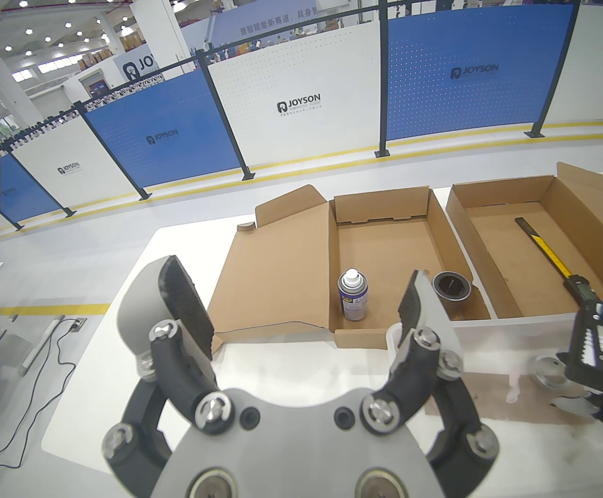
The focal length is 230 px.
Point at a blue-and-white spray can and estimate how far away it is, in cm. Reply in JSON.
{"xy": [353, 294], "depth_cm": 32.5}
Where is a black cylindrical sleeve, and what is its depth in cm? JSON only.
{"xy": [452, 288], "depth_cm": 33.1}
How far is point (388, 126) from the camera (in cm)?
212.6
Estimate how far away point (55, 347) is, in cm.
144.7
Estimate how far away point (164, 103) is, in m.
2.08
